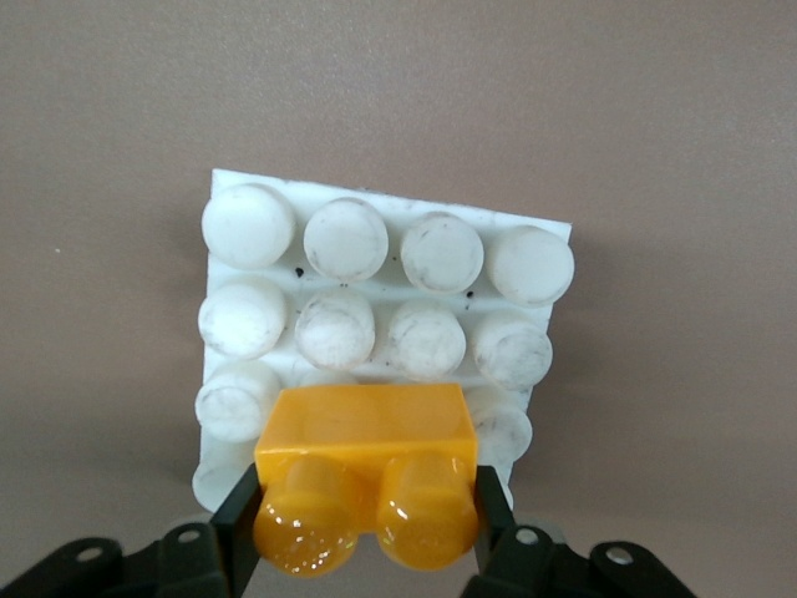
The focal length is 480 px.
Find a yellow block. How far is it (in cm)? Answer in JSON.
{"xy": [355, 460], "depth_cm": 13.2}
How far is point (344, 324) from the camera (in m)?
0.163
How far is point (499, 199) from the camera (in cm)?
17.8
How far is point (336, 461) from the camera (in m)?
0.131
